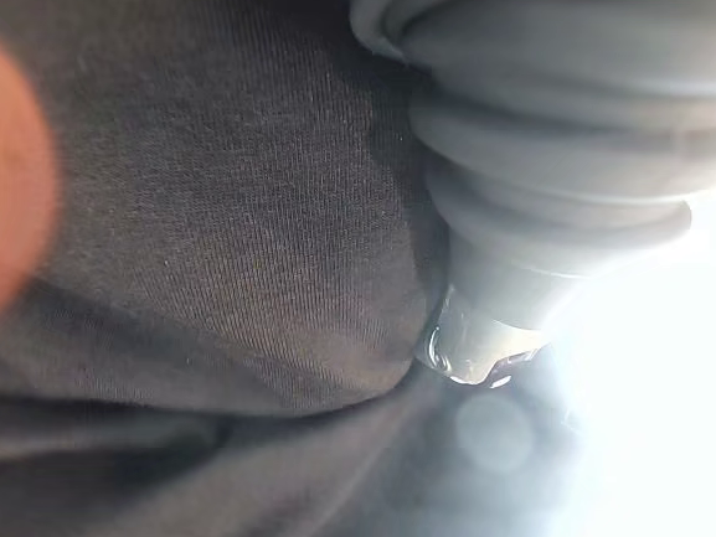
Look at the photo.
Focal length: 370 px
(1) Compute the depth of the spot at pixel (x=638, y=182) in camera coordinates.
A) 0.024 m B) 0.011 m C) 0.112 m D) 0.052 m
Solution: C
(2) At what distance from the camera does the spot at pixel (x=549, y=117) appear?
A) 0.207 m B) 0.389 m C) 0.058 m D) 0.110 m
Solution: D
(3) At what distance from the camera does the spot at pixel (x=526, y=62) appear?
A) 0.101 m B) 0.219 m C) 0.047 m
Solution: A
(4) Let me know the depth of the spot at pixel (x=519, y=14).
A) 0.054 m B) 0.294 m C) 0.167 m D) 0.095 m
Solution: D
(5) Checking: how far is the spot at pixel (x=608, y=36) from my camera right now?
A) 0.435 m B) 0.091 m C) 0.258 m D) 0.153 m
Solution: B
